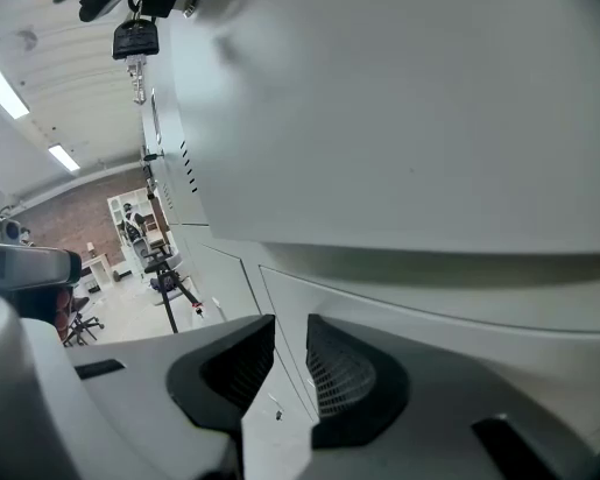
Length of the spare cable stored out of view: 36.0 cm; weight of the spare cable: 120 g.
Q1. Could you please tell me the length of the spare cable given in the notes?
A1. The spare cable is listed as 36.0 cm long.

Q2. Check: the spot at pixel <367, 283> nearer than 5.5cm to camera? Return JSON.
A2. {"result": false}

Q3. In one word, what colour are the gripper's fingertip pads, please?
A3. Black

Q4. How far is the door located at <411, 99> from where the picture was taken? Give it in cm. Return JSON.
A4. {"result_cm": 3}

Q5. Pick the nearer of the spot at pixel <227, 269> and the spot at pixel <433, 275>. Return JSON.
A5. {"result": "spot at pixel <433, 275>"}

Q6. Which is closest to the camera between the spot at pixel <279, 286> and the spot at pixel <347, 345>? Return JSON.
A6. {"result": "spot at pixel <347, 345>"}

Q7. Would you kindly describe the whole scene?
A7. A gripper with two fingers is close to a smooth, pale panelled surface that fills much of the view. To the left, the background shows an indoor space with bright ceiling lights, a brick-like wall, shelving and a tripod-like stand on a light floor.

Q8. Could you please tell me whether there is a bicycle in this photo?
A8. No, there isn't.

